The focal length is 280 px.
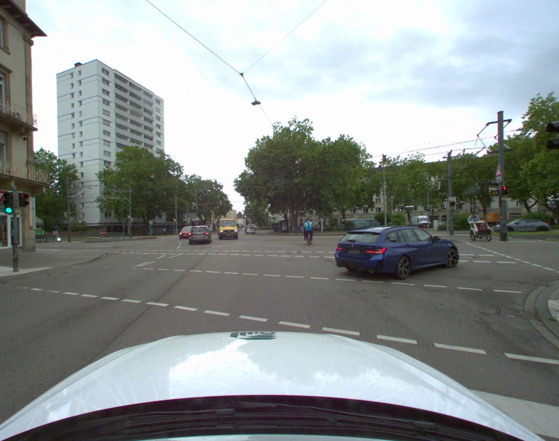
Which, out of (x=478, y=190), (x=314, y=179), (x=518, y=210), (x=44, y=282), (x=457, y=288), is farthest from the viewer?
(x=518, y=210)

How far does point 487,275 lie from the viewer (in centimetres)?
865

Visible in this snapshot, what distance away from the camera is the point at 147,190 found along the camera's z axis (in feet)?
191

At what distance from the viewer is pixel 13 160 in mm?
16129

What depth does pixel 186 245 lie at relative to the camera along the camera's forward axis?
22205 mm

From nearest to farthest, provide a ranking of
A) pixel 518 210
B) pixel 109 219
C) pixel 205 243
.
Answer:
pixel 205 243
pixel 109 219
pixel 518 210

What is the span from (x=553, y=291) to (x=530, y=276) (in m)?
1.91

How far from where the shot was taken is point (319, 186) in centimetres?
4716

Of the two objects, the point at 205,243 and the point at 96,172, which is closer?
the point at 205,243

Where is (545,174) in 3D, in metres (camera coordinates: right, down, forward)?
(41.51, -7.12, 49.40)

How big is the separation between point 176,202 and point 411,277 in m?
63.9

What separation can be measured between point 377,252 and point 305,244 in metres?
12.5

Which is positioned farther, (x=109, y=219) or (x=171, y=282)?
(x=109, y=219)

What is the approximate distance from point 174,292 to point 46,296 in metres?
3.14

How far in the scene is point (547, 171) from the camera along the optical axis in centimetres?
4053

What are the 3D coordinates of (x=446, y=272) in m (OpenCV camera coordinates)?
(4.98, 1.56, 9.08)

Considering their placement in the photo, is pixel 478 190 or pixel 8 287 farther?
pixel 478 190

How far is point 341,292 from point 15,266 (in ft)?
45.6

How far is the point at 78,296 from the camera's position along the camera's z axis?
5.97 metres

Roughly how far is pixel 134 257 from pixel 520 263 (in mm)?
16914

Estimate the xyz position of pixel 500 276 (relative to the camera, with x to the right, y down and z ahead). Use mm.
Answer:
(6067, 1554, 8494)

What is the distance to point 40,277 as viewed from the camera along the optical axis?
859 centimetres

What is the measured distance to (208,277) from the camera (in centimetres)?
821
